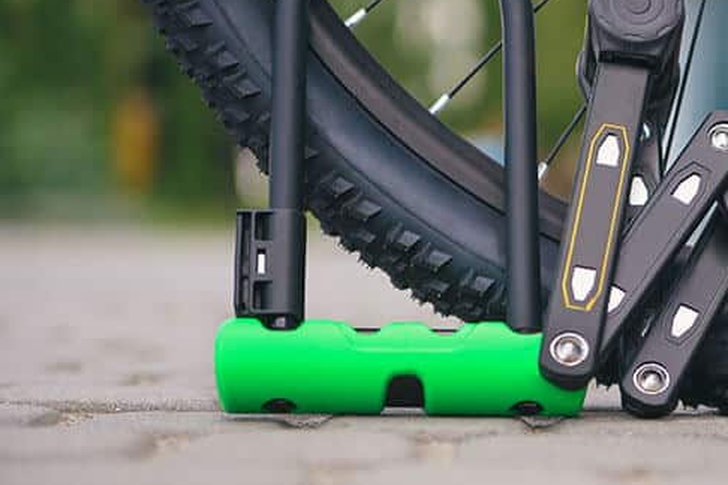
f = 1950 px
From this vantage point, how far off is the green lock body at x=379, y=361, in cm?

89.6 cm

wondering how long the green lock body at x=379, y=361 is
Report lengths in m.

0.171 m

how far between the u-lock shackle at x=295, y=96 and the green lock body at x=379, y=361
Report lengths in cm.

13.6 cm

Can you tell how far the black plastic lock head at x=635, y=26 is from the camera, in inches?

37.2 in

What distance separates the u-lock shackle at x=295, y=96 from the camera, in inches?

36.6 in

